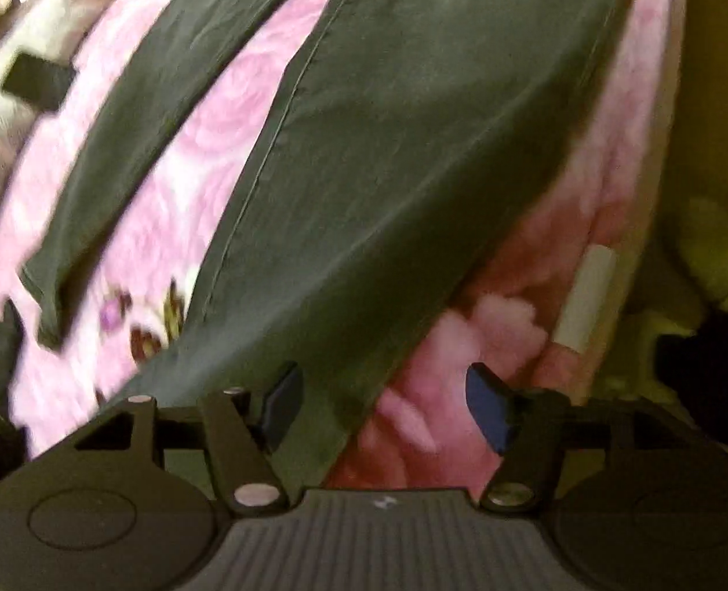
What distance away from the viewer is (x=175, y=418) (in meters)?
0.092

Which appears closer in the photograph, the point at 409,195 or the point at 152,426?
the point at 152,426

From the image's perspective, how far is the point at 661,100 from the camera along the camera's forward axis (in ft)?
0.573

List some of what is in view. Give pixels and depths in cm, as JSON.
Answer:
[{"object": "white label", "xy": [588, 296], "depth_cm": 18.1}, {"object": "blanket", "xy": [208, 139], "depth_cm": 28.8}]

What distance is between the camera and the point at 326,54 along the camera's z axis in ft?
0.840

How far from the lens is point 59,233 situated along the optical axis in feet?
1.127

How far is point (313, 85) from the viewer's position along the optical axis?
0.254 meters

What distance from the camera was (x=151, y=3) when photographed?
418 millimetres

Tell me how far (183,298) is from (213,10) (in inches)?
11.01

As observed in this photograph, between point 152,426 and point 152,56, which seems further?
point 152,56

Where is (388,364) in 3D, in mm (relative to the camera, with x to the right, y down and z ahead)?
(12, 33, 208)

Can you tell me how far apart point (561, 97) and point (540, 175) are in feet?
0.155

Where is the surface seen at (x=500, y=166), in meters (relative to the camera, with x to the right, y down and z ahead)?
(0.066, -0.063, 0.198)

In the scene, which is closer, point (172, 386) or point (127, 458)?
point (127, 458)

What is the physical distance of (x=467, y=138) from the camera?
0.679 ft

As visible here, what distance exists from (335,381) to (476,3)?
0.788 ft

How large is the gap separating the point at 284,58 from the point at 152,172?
139 millimetres

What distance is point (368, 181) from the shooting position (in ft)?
0.738
